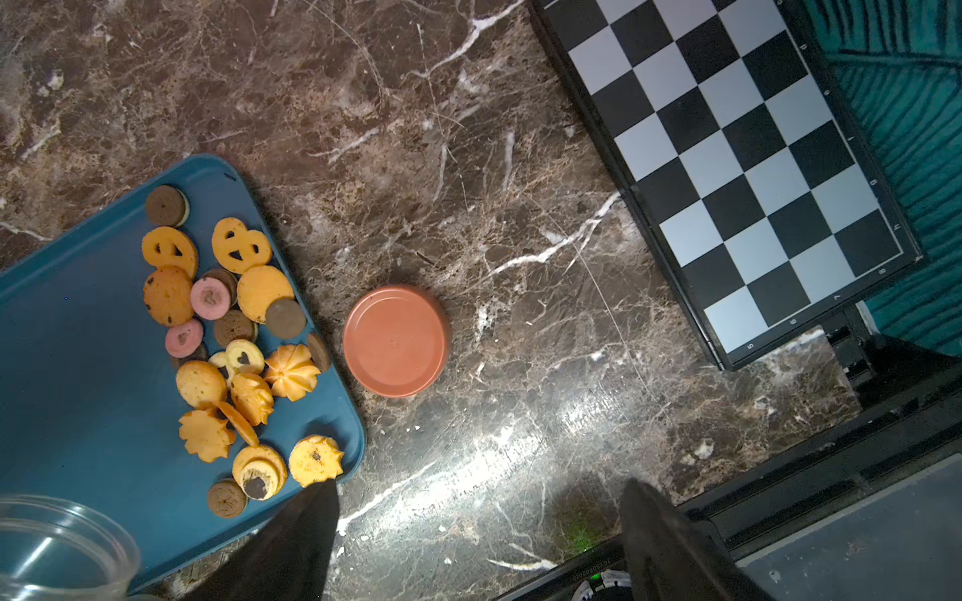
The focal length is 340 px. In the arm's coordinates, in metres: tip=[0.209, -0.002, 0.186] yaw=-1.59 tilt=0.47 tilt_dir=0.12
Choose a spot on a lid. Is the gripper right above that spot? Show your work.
Lid: pixel (396, 330)
Spot straight below the gripper: (494, 376)
Gap right in the picture ~ -0.075 m
Gap up in the picture ~ 0.035 m
Picture right, in the arm's axes = (cos(yaw), sin(yaw)) = (cos(-1.59), sin(-1.59)) = (-0.019, -1.000)
Picture up, in the arm's axes = (-sin(yaw), cos(yaw)) = (1.000, -0.019)
Move = gap right * picture right + gap up * picture up = -0.075 * (-0.019, -1.000) + 0.035 * (1.000, -0.019) = (0.036, 0.074) m
Goal = tip + move = (0.209, -0.002) + (0.036, 0.074) = (0.245, 0.072) m
Length of the move = sqrt(0.036**2 + 0.074**2) = 0.082 m
Lined up (within 0.02 m)? 0.082 >= 0.02, so no
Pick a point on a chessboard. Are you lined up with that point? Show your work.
Chessboard: pixel (703, 90)
Spot straight below the gripper: (494, 376)
Gap right in the picture ~ 0.141 m
Gap up in the picture ~ 0.189 m
Picture right, in the arm's axes = (cos(yaw), sin(yaw)) = (cos(-1.59), sin(-1.59)) = (-0.019, -1.000)
Picture up, in the arm's axes = (-sin(yaw), cos(yaw)) = (1.000, -0.019)
Move = gap right * picture right + gap up * picture up = 0.141 * (-0.019, -1.000) + 0.189 * (1.000, -0.019) = (0.186, -0.145) m
Goal = tip + move = (0.209, -0.002) + (0.186, -0.145) = (0.395, -0.147) m
Length of the move = sqrt(0.186**2 + (-0.145)**2) = 0.236 m
Lined up (within 0.02 m)? 0.236 >= 0.02, so no
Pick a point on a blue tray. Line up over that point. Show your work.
Blue tray: pixel (91, 403)
Spot straight below the gripper: (494, 376)
Gap right in the picture ~ -0.343 m
Gap up in the picture ~ -0.027 m
Picture right, in the arm's axes = (cos(yaw), sin(yaw)) = (cos(-1.59), sin(-1.59)) = (-0.019, -1.000)
Picture up, in the arm's axes = (-sin(yaw), cos(yaw)) = (1.000, -0.019)
Move = gap right * picture right + gap up * picture up = -0.343 * (-0.019, -1.000) + (-0.027) * (1.000, -0.019) = (-0.020, 0.344) m
Goal = tip + move = (0.209, -0.002) + (-0.020, 0.344) = (0.189, 0.342) m
Length of the move = sqrt((-0.020)**2 + 0.344**2) = 0.345 m
Lined up before moving (within 0.02 m)? 0.345 >= 0.02, so no
